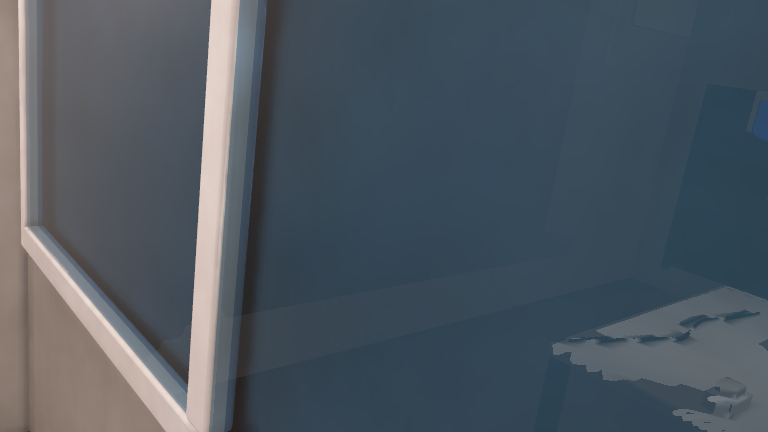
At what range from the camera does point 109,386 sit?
1786 mm

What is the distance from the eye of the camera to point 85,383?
1.960 m

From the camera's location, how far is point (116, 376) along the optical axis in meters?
1.735

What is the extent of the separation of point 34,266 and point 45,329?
0.767ft

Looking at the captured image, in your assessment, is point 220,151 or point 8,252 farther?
point 8,252

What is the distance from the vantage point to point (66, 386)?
2127 mm

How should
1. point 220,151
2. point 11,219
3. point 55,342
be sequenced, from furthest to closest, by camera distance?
point 11,219 → point 55,342 → point 220,151

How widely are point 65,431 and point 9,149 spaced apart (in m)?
0.984

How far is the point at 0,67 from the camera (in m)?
2.187

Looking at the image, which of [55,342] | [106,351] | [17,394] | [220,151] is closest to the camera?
[220,151]

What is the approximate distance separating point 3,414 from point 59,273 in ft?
3.636

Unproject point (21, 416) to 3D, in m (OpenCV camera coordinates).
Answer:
(-1.423, 0.787, 2.566)

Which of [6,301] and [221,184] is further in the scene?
[6,301]

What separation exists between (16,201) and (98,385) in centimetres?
87.1

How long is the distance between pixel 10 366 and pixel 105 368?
95.6 cm

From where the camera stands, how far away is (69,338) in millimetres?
2059

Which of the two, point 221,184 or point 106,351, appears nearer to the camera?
point 221,184

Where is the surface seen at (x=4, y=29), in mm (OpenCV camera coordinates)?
(-1256, -617, 2164)

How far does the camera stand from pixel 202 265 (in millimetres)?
1102

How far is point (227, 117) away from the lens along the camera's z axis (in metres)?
1.007

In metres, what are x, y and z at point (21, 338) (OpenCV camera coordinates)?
(-1.376, 0.465, 2.482)

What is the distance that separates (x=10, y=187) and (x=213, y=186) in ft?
5.375

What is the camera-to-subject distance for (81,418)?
2.020 meters
